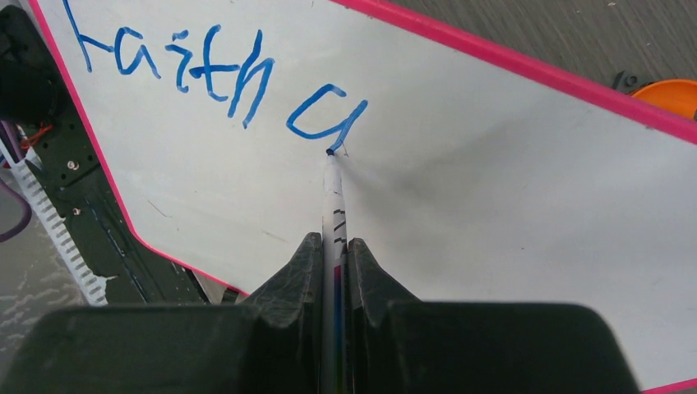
The spot at pixel 602,300 is at a depth of 18.0cm.
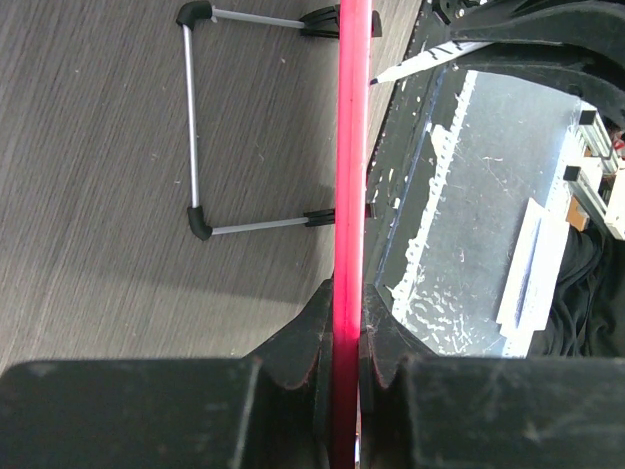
The spot at pixel 322,131 is at a depth of 38.2cm.
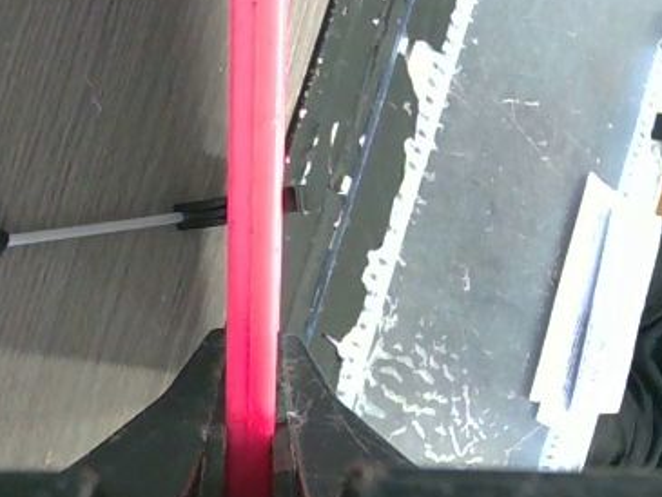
The spot at pixel 160,115 is at a depth of 36.1cm.
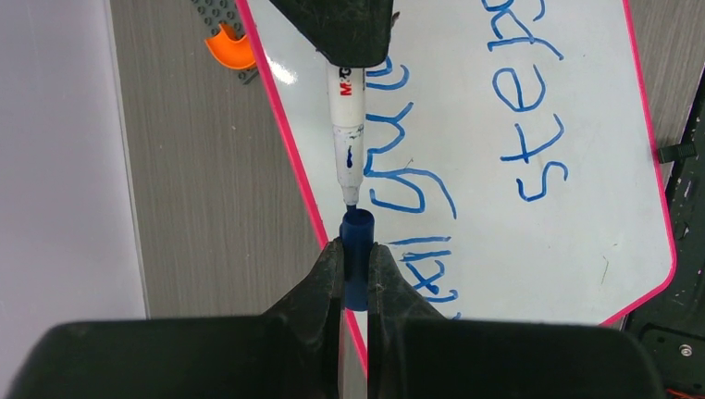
The spot at pixel 588,161 is at a depth of 30.7cm.
